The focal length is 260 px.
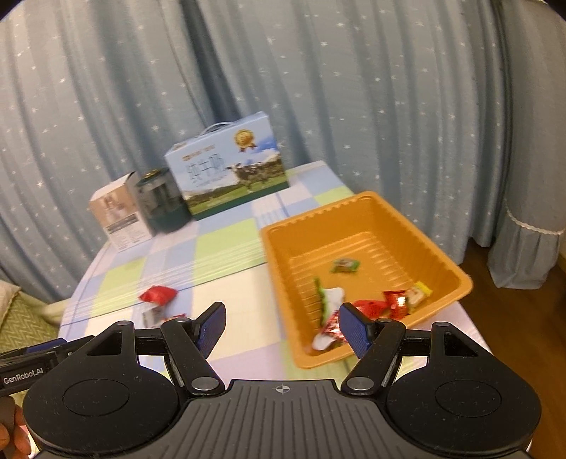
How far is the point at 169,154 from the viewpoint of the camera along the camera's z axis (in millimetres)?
591

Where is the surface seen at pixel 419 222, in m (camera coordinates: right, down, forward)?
(0.666, -0.108, 1.169)

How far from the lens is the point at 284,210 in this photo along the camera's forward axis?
60.8 cm

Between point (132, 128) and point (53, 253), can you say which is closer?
point (132, 128)

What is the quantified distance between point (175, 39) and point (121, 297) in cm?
70.6

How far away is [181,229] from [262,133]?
0.33m

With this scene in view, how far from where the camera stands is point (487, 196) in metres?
1.03

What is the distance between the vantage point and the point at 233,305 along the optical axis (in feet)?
1.38

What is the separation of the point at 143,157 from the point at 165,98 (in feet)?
0.82

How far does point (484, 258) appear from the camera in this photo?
1.17 metres

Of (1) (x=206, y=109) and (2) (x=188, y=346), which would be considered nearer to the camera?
(2) (x=188, y=346)

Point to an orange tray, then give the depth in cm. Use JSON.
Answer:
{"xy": [368, 208], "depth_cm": 45.2}

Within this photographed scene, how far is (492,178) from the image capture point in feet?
3.12

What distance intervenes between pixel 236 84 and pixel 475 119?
899 millimetres

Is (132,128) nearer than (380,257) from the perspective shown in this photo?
No

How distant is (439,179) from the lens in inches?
38.82

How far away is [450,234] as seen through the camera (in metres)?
1.12

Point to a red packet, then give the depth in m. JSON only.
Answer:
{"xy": [158, 294], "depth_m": 0.448}

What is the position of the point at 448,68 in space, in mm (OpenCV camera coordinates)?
(623, -662, 684)
